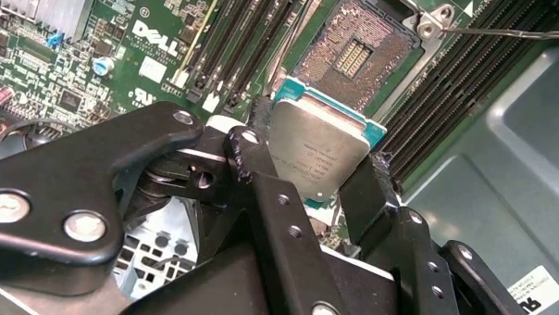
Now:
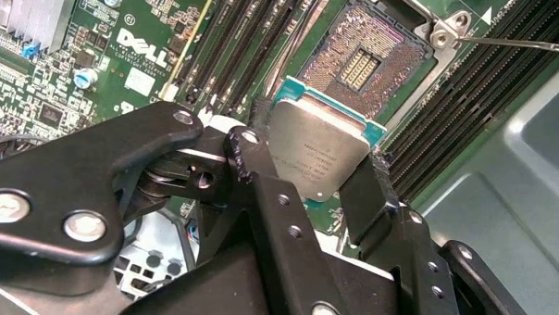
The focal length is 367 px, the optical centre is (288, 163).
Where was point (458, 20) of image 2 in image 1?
[443, 13]
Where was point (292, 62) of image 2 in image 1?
[292, 51]
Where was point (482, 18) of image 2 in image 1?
[464, 10]
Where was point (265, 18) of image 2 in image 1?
[267, 11]
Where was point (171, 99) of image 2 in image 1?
[182, 85]
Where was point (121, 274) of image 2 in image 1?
[132, 253]
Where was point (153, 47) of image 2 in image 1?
[165, 38]
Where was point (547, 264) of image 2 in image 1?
[521, 230]
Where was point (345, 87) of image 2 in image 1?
[340, 74]
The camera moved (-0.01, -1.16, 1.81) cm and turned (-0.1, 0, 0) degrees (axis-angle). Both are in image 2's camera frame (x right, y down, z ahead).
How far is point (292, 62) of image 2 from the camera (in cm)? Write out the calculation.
Match in image 1: (292, 51)
Lens distortion: small
With the camera's turn undone = (292, 51) rotated by (0.1, 0, 0) degrees = (292, 50)
Disparity in y = 50 - 62 = -12 px
Pixels from centre = 50 - 163 = -113 px
Depth = (focal length * move down - pixels from centre * move ahead) / disparity = (367 * (-1.16) - (-113) * 1.81) / (-12) = (-425.72 - (-204.53)) / (-12) = -221.19 / (-12) = 18.4 cm
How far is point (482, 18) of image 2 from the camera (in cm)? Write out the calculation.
Match in image 1: (464, 10)
Lens distortion: small
With the camera's turn undone = (464, 10) rotated by (0.1, 0, 0) degrees = (464, 9)
Disparity in x = 464 - 482 = -18 px
Pixels from centre = 464 - 288 = 176 px
Depth = (focal length * move right - pixels from centre * move ahead) / disparity = (367 * (-0.01) - 176 * 1.81) / (-18) = (-3.67 - 318.56) / (-18) = -322.23 / (-18) = 17.9 cm
